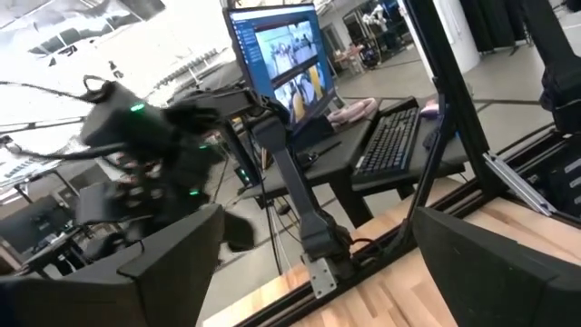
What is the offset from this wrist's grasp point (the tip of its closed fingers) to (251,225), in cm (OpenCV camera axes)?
(-5.0, 3.7, 16.7)

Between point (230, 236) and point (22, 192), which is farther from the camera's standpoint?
point (22, 192)

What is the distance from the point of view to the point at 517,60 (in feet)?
11.470

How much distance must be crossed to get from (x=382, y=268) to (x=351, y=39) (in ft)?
16.344

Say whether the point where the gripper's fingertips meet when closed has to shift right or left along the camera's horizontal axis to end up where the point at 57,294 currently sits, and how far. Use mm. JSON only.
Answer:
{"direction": "left", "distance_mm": 43}

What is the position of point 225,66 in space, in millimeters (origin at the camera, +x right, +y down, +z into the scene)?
(-966, -1421, 4194)

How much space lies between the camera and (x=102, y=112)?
0.892ft

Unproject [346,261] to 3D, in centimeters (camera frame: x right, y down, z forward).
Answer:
(11.2, 20.1, 62.1)

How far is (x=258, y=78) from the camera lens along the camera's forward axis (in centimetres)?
80.7

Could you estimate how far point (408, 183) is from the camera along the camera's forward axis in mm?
781

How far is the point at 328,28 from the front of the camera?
15.875ft

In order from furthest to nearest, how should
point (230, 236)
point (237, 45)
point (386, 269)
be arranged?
point (237, 45) → point (386, 269) → point (230, 236)

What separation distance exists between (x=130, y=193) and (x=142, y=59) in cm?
435.8

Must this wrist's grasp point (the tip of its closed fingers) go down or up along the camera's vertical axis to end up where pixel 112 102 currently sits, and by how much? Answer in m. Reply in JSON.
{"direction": "up", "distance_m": 0.079}

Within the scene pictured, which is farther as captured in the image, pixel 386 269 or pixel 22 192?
pixel 22 192

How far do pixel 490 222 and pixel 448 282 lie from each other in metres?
0.595

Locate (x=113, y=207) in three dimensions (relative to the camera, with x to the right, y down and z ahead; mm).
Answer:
(-147, 34, 238)

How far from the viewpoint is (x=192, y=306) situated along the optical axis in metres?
0.083

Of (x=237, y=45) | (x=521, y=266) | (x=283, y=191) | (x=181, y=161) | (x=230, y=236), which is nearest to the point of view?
(x=521, y=266)

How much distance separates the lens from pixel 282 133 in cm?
58.6

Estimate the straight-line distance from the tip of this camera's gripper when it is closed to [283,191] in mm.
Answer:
874

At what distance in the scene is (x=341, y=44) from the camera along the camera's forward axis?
194.07 inches

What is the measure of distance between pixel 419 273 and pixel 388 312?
0.321 feet

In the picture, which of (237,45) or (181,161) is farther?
(237,45)

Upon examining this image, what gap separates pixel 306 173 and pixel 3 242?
12.593 feet

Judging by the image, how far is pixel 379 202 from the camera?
89.1 cm

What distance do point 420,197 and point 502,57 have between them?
170.97 inches
